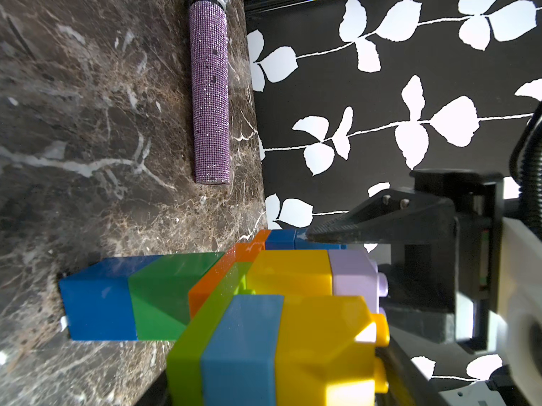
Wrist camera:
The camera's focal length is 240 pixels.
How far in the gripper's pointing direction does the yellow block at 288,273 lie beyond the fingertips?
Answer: 0.7 in
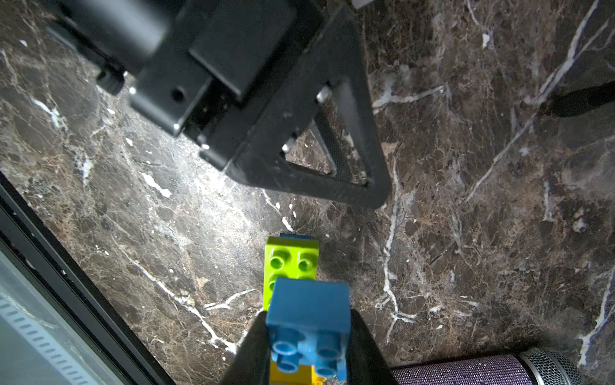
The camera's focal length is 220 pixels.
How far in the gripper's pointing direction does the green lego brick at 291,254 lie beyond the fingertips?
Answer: 1.4 in
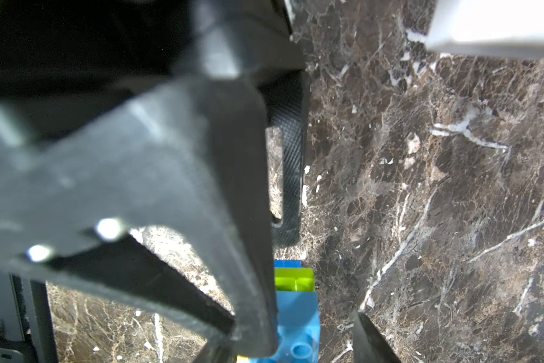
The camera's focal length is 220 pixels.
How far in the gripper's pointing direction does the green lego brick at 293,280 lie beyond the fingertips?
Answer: 0.8 in
